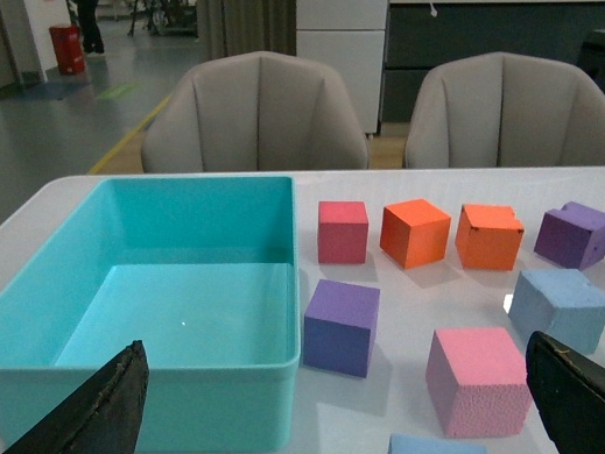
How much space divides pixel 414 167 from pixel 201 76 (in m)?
0.498

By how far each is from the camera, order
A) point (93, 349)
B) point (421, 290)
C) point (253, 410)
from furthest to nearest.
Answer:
point (421, 290)
point (93, 349)
point (253, 410)

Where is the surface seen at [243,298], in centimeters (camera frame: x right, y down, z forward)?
(-6.7, 8.0, 51.7)

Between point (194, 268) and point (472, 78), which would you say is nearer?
point (194, 268)

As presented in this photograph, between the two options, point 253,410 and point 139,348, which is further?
point 253,410

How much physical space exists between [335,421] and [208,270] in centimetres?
25.5

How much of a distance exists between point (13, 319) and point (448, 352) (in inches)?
13.59

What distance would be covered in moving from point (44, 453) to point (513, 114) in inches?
43.75

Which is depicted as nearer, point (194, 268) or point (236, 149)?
point (194, 268)

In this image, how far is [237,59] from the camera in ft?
3.412

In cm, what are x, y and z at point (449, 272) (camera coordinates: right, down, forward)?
(17.8, 5.6, 57.1)

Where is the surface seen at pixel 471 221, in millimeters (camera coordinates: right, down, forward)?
(199, -6, 558)

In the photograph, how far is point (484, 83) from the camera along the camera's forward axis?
3.343ft

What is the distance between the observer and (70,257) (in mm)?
461

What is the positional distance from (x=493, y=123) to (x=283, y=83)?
0.465 metres

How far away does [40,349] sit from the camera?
397 mm

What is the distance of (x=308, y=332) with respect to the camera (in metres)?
0.403

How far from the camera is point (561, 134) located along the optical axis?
995 mm

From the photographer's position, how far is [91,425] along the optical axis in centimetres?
7.3

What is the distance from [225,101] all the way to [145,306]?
25.16 inches

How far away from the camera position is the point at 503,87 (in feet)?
3.373

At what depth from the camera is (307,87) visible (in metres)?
0.998

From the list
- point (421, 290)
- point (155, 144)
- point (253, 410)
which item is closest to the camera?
point (253, 410)
